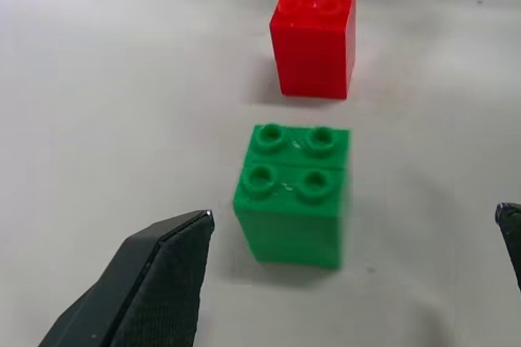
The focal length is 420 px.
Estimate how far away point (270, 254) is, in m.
0.131
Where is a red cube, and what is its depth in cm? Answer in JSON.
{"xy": [313, 16], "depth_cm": 15.5}
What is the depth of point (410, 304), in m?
0.126
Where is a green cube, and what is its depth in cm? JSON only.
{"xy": [290, 203], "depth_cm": 11.2}
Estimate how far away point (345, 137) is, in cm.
12.4
